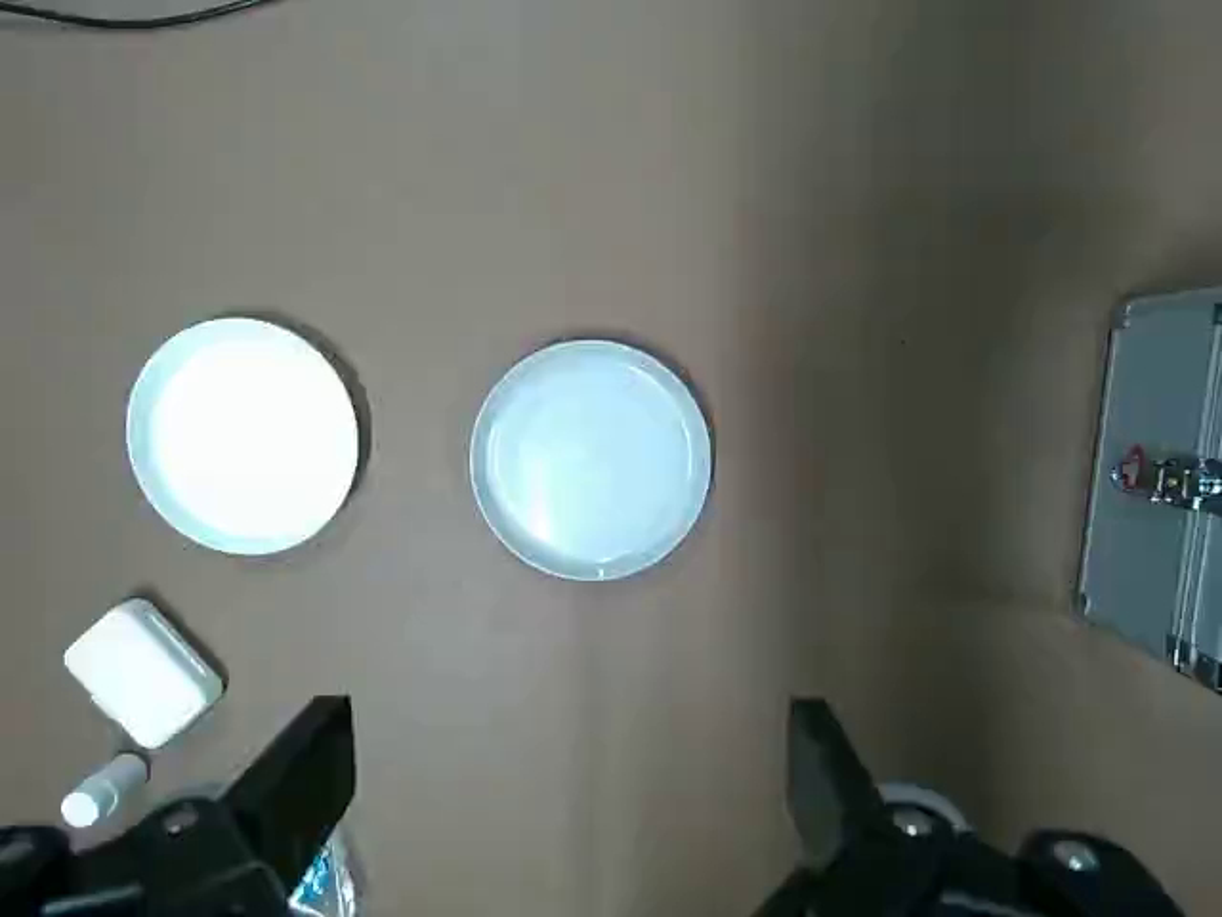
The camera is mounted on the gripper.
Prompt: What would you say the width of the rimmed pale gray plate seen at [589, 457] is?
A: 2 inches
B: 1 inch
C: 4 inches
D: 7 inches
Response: D

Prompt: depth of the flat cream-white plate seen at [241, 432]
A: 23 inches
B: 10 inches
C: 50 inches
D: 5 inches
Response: A

